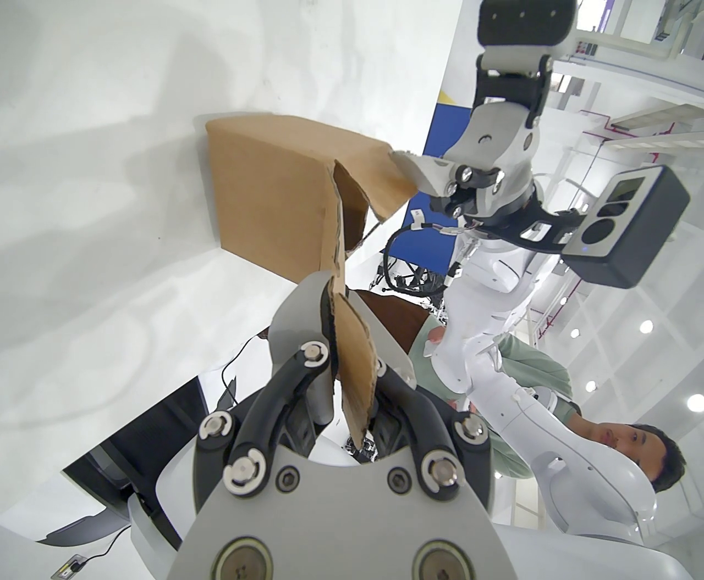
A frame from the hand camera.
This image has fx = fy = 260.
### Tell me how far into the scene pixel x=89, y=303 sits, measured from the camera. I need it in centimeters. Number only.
13.4

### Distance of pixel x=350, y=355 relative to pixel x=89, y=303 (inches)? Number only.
5.7

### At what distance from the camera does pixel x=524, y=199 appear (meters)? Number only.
0.216

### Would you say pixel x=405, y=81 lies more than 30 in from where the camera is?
No.

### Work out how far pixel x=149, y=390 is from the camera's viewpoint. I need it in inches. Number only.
7.4

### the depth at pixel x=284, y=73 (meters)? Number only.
0.184

